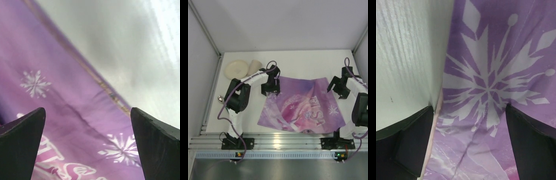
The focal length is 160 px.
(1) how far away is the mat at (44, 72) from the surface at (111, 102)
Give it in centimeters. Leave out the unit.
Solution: 8.3
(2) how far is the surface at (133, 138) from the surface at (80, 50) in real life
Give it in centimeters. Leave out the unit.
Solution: 13.8
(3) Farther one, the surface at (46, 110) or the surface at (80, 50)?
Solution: surface at (46, 110)
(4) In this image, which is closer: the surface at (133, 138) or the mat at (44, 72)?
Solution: mat at (44, 72)
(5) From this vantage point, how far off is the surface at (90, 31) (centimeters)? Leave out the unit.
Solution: 14.2
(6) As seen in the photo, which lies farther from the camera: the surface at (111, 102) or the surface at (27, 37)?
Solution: surface at (111, 102)
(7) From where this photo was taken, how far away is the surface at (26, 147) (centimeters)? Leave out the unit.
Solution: 10.6
